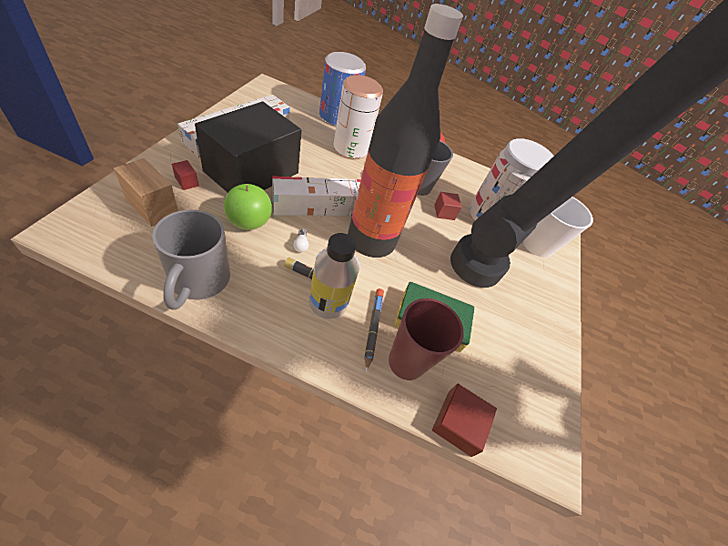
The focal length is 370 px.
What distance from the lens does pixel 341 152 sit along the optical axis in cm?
65.7

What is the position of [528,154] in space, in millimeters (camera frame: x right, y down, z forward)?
(242, -175, 539)

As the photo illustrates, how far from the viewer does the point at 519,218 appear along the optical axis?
44.9 cm

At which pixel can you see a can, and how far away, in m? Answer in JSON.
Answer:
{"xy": [357, 116], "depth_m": 0.597}

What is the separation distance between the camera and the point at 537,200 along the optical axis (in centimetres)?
42.2

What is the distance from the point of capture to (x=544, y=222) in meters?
0.564

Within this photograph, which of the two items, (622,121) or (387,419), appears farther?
(387,419)

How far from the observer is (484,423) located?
1.276 feet

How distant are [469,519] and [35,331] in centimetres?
147.5

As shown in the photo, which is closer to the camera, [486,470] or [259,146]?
[486,470]

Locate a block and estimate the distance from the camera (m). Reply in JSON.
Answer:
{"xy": [185, 175], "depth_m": 0.523}

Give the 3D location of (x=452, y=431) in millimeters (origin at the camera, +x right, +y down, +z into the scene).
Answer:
(91, 164, 378)

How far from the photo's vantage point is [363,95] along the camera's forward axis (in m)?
0.572

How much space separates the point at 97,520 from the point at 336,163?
3.513 feet

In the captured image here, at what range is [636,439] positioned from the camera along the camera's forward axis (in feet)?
4.499

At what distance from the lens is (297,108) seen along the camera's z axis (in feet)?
2.391

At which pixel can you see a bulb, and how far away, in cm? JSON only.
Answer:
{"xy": [301, 241], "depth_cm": 49.9}

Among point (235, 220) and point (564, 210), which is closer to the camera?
point (235, 220)

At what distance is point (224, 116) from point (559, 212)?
546mm

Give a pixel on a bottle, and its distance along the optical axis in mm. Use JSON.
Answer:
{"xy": [403, 142], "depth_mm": 388}

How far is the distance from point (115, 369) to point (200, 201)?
918mm
